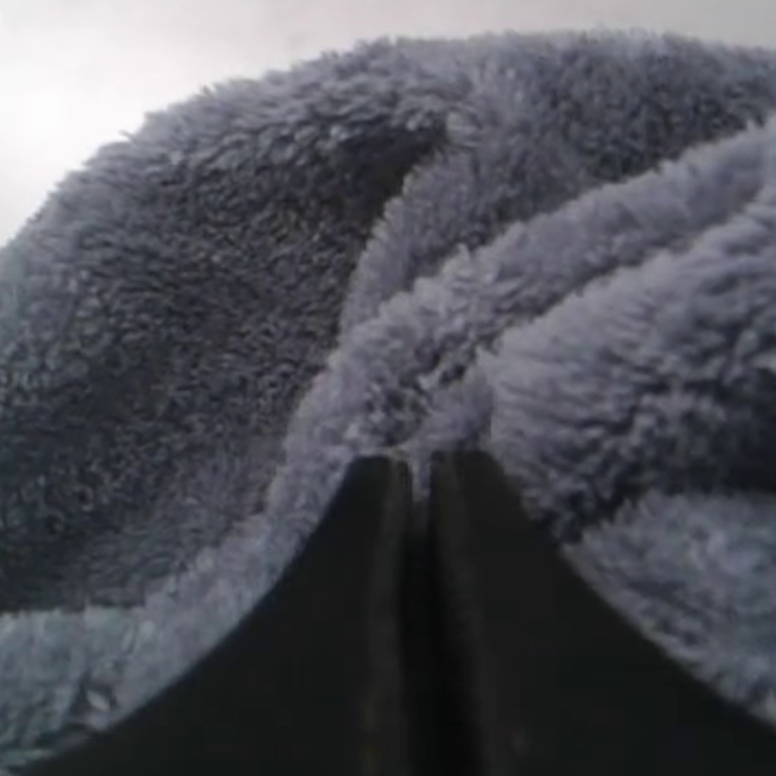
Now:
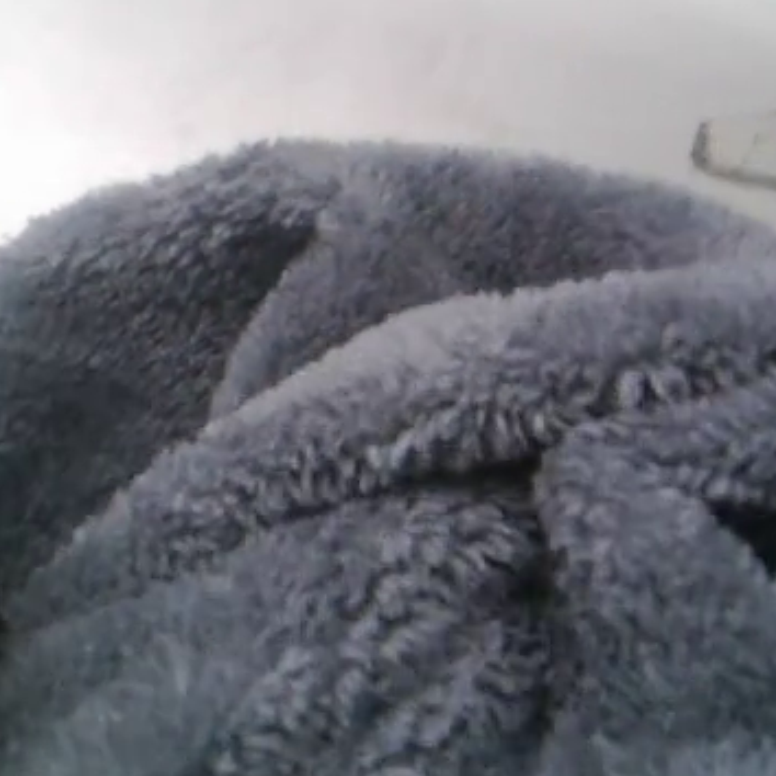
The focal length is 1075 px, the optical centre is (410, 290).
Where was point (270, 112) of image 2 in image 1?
[382, 10]
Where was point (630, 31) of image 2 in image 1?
out of view
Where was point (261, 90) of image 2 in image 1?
out of view
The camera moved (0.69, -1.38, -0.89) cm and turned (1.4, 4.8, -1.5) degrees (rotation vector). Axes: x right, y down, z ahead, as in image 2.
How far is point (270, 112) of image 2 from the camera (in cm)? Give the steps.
Same point in image 1: (382, 10)
Lens distortion: small
With the camera's turn undone = (382, 10) rotated by (-1.4, -4.8, 1.5) degrees = (299, 35)
Shift in y = 35 - 112 = -77 px
Pixels from centre = 35 - 290 = -255 px
Depth = (focal length × move down - pixels from centre × move ahead) / shift = (1075 × (-1.38) - (-255) × (-0.89)) / (-77) = (-1483.5 - 226.95) / (-77) = -1710.45 / (-77) = 22.2 cm
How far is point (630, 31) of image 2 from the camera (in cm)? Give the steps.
Same point in image 1: out of view, so can't triangulate
Depth ≈ 23.5 cm
